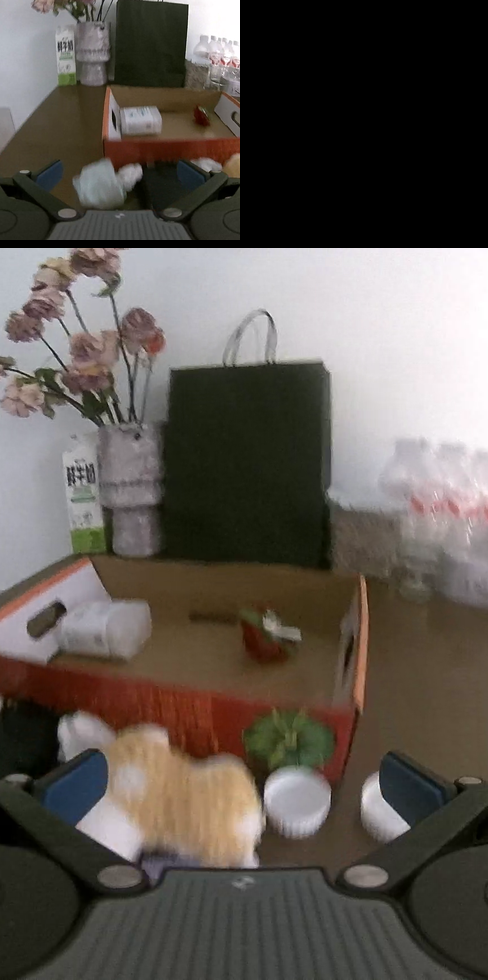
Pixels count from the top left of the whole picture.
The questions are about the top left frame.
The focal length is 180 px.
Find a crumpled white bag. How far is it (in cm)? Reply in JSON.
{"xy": [99, 187], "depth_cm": 19.9}
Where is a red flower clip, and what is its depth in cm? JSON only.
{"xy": [201, 115], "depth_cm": 40.9}
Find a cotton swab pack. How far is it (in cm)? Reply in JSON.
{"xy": [140, 120], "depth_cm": 36.2}
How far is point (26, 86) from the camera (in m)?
0.78
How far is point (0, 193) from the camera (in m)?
0.06
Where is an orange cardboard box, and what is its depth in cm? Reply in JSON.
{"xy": [182, 148], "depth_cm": 25.8}
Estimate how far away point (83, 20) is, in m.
0.57
